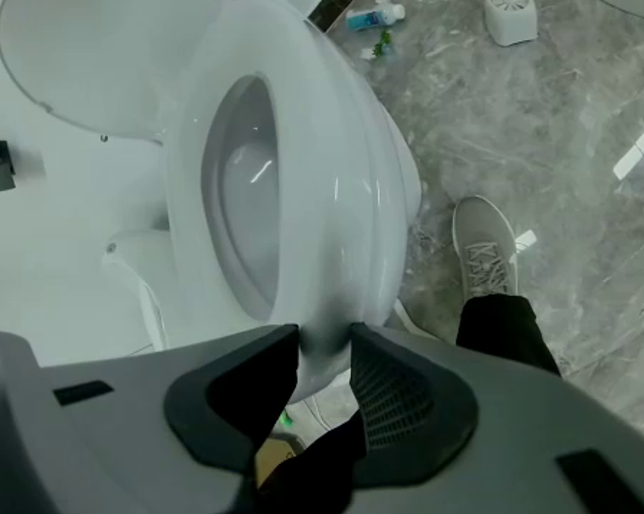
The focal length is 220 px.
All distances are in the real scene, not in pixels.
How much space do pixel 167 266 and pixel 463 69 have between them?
3.930 feet

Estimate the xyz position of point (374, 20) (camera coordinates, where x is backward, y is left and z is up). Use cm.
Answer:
(-36.4, -14.6, 62.5)

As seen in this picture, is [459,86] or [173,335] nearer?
[459,86]

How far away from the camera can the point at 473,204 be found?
0.338 meters

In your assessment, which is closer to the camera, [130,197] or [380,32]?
[380,32]

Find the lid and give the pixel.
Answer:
[91, 29]

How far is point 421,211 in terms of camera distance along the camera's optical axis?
454mm

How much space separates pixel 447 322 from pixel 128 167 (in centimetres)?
121.5

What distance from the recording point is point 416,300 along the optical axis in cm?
50.2

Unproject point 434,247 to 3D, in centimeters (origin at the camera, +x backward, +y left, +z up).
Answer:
(-45.0, -24.9, 1.5)

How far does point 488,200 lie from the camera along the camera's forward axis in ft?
1.159

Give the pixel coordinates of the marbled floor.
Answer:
(595,180)

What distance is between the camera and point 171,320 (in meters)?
0.789

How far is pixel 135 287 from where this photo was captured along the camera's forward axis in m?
0.930

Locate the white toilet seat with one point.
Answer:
[324, 137]

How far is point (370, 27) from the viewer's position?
0.405 m

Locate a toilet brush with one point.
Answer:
(511, 7)

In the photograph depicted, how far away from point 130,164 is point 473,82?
3.852 feet

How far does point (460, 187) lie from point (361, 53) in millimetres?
477

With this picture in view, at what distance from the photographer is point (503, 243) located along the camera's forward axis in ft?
0.972

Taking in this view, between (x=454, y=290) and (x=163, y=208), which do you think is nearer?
(x=454, y=290)
